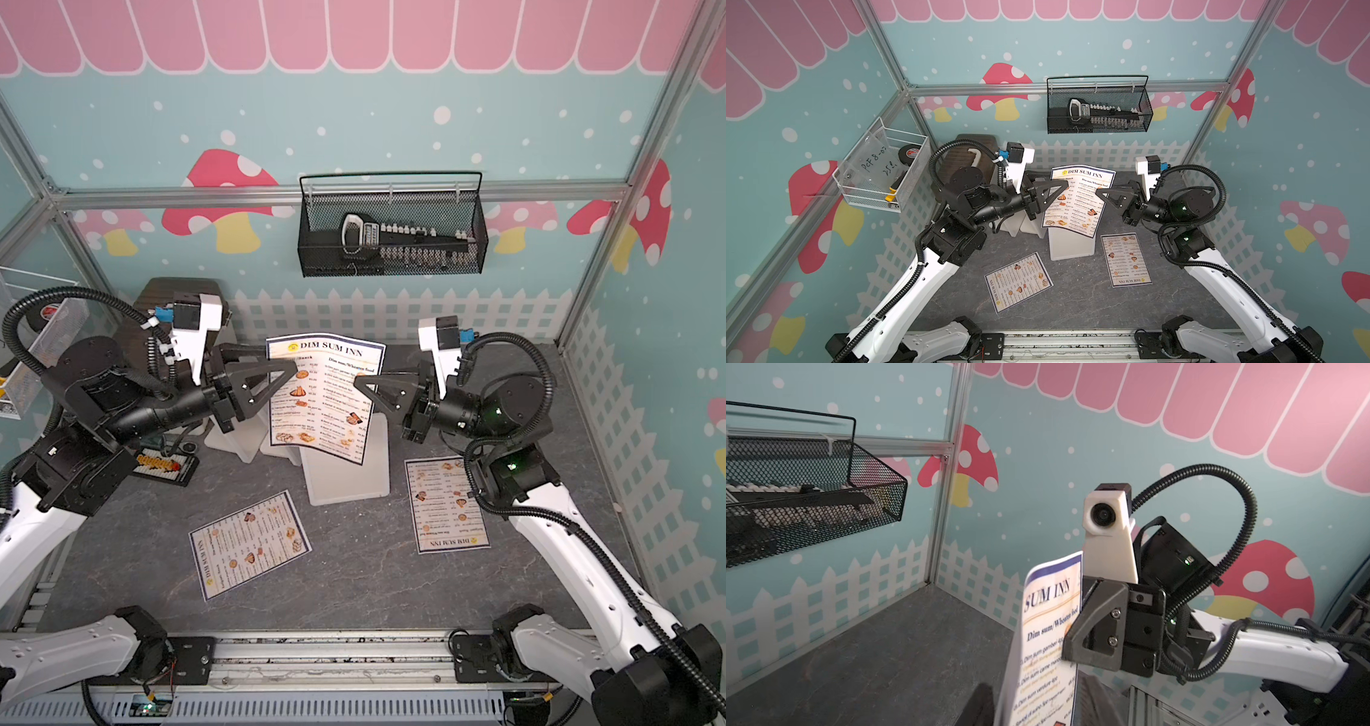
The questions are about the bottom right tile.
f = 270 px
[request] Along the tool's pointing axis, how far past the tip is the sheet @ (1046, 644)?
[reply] 54 millimetres
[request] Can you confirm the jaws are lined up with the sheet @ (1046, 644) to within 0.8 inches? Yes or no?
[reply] no
